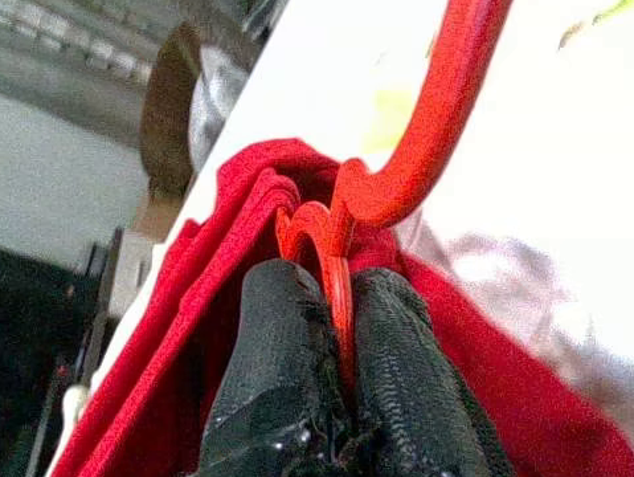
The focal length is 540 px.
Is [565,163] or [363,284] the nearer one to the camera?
[363,284]

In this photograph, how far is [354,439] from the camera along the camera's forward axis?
6.2 cm

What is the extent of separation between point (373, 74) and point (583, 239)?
196 millimetres

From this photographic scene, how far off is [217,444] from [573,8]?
194 mm

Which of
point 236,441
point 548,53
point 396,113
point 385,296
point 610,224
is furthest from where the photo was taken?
point 396,113

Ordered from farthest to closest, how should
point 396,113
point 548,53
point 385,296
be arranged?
point 396,113 → point 548,53 → point 385,296

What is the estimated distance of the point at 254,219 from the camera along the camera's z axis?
13.5 centimetres

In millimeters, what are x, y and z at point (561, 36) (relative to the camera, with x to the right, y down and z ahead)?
(85, -70, 192)

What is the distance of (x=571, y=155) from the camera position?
0.561 ft

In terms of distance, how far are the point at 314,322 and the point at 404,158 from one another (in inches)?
0.98

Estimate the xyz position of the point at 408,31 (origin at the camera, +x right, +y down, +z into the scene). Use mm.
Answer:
(50, -115, 301)

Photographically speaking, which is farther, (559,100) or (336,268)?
(559,100)

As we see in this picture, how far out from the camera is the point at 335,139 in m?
0.348

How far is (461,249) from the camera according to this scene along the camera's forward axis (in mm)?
200

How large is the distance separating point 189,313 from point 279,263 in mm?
53

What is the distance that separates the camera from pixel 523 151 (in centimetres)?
18.9

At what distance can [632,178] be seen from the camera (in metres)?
0.151

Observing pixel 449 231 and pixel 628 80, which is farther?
pixel 449 231

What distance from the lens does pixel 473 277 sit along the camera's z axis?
19.1 cm

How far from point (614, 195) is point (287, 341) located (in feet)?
0.407

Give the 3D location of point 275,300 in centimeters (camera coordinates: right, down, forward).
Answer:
(-0.6, 0.9, 7.6)

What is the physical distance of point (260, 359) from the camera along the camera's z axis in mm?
67
